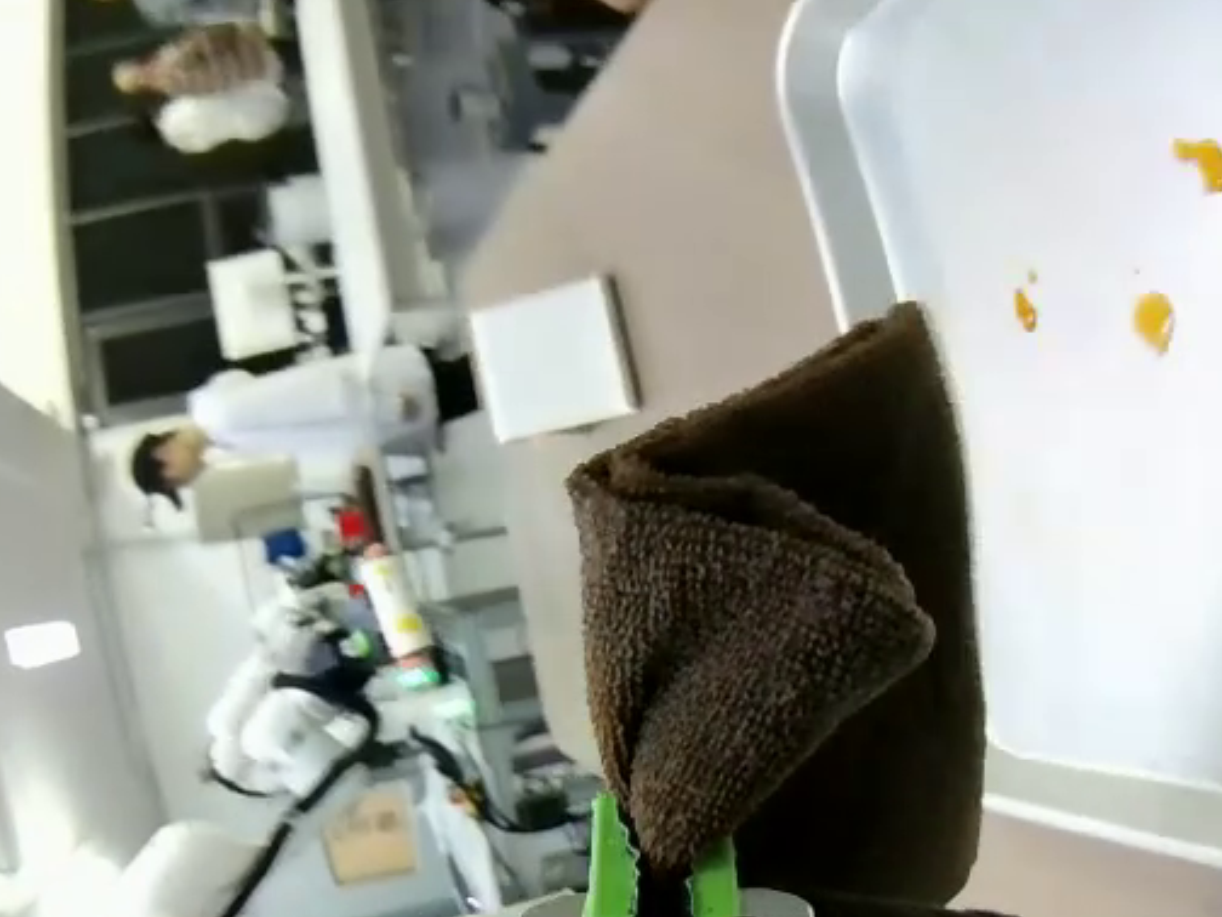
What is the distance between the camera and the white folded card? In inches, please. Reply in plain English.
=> About 25.0 inches from the camera.
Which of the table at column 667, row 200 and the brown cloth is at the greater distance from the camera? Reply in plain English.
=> The table is more distant.
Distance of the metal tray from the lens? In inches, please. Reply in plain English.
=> That's 10.8 inches.
